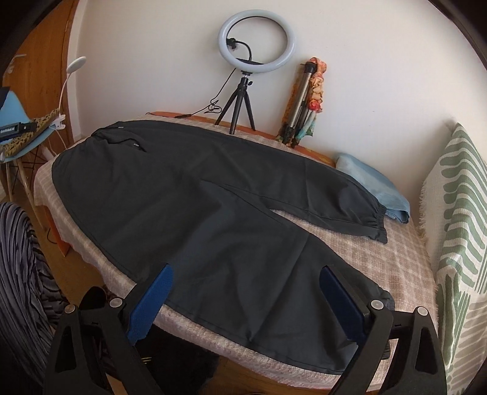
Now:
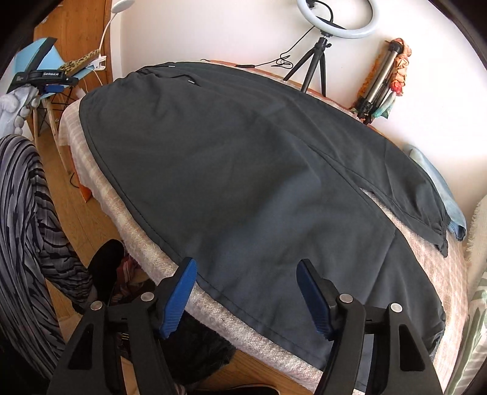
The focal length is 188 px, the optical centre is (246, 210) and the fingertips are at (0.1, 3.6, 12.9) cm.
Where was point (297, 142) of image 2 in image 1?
[213, 188]
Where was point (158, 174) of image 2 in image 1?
[119, 228]
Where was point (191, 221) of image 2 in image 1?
[143, 257]
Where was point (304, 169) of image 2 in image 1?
[218, 208]
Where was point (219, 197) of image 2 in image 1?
[160, 239]
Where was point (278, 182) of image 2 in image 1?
[197, 222]
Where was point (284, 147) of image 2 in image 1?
[201, 195]
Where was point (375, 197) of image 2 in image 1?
[288, 213]
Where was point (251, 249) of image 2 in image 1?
[181, 269]
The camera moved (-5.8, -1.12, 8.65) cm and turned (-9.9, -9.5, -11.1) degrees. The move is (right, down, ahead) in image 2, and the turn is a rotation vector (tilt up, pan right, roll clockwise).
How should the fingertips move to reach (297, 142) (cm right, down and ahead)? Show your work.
In image 1: (213, 188)
Lens distortion: too large to triangulate
Depth by eye ~ 22.9 cm
Right of the camera ~ 6.7 cm
Down from the camera ~ -8.9 cm
From the fingertips = (right, down, depth) - fingertips = (6.7, -8.9, 22.9) - (0.1, 3.6, 12.9) = (6.6, -12.5, 10.0) cm
Between the fingers? no
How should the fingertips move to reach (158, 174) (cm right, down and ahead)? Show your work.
In image 1: (119, 228)
Lens distortion: too large to triangulate
Depth by eye ~ 17.8 cm
Right of the camera ~ -9.2 cm
Down from the camera ~ -3.7 cm
From the fingertips = (right, down, depth) - fingertips = (-9.2, -3.7, 17.8) - (0.1, 3.6, 12.9) = (-9.3, -7.3, 4.9) cm
Between the fingers? no
